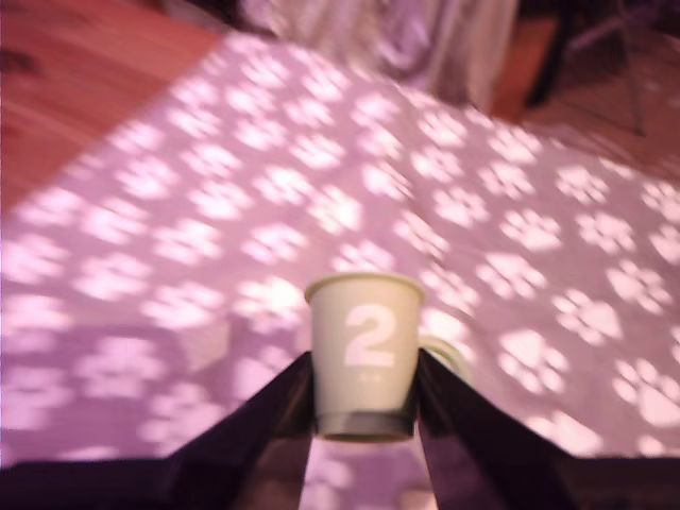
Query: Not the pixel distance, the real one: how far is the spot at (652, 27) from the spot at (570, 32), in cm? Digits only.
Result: 221.3
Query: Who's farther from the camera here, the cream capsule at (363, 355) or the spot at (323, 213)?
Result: spot at (323, 213)
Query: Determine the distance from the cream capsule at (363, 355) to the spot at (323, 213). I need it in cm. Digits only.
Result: 18.7
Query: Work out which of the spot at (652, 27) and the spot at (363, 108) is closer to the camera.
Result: spot at (363, 108)
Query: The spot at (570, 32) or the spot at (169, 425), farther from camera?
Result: spot at (570, 32)
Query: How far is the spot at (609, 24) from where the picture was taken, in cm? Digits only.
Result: 203.3
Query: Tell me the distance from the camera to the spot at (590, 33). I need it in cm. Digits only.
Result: 207.7
